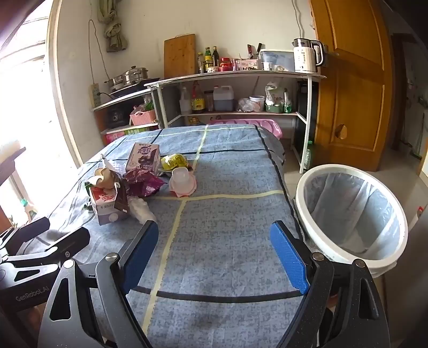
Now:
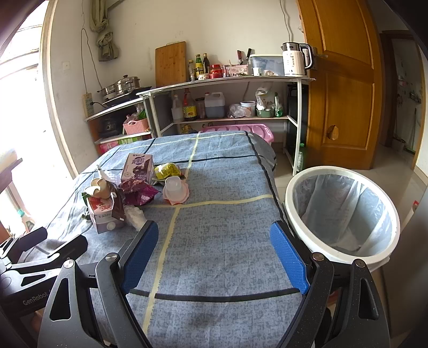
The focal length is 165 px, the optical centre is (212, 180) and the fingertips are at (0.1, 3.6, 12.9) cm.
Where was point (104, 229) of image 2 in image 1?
[107, 221]
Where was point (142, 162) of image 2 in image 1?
[149, 152]
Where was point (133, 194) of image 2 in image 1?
[138, 184]
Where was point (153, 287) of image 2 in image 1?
[155, 284]
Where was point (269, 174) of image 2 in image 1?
[279, 169]
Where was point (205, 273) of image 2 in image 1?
[211, 271]
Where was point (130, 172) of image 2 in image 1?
[136, 162]
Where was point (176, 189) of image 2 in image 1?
[183, 181]
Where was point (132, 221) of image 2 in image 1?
[135, 213]
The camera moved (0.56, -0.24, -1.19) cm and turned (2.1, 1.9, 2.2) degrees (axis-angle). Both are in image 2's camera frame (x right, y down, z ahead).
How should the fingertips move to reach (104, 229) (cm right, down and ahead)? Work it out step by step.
Match in image 1: (107, 221)
Lens distortion: too large to triangulate
Depth by eye ≈ 21.0 cm
Right of the camera ≈ -17.0 cm
Down from the camera ≈ 7.8 cm
From the fingertips = (right, down, depth) − fingertips = (-17.0, 7.8, 21.0) − (0.1, 3.6, 12.9) = (-17.1, 4.2, 8.1) cm
Would the fingertips close on that exact spot? no
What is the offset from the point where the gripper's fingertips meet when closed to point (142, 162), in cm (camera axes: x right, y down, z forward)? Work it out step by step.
Match in image 1: (149, 152)
Lens distortion: small
Corrected for the turn = (149, 152) rotated by (-2.1, -1.9, -2.2) degrees = (142, 160)
Shift in y = 160 − 162 = -2 px, too small to triangulate
Depth by eye ≈ 29.2 cm
Right of the camera ≈ -13.3 cm
Down from the camera ≈ -3.3 cm
From the fingertips = (right, down, depth) − fingertips = (-13.3, -3.3, 29.2) − (0.1, 3.6, 12.9) = (-13.4, -6.9, 16.3) cm
Would the fingertips close on that exact spot? no
